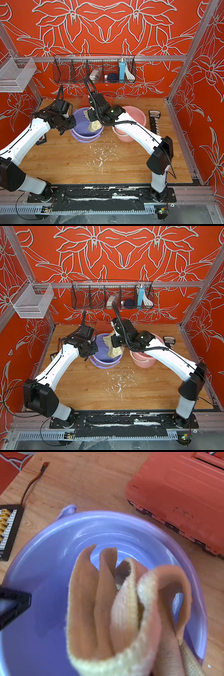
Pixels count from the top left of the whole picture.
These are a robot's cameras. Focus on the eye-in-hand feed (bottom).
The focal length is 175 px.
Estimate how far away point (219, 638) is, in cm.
31.4
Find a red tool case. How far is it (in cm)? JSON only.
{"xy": [203, 495], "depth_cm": 36.0}
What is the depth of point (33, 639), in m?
0.206
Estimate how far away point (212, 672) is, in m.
0.297
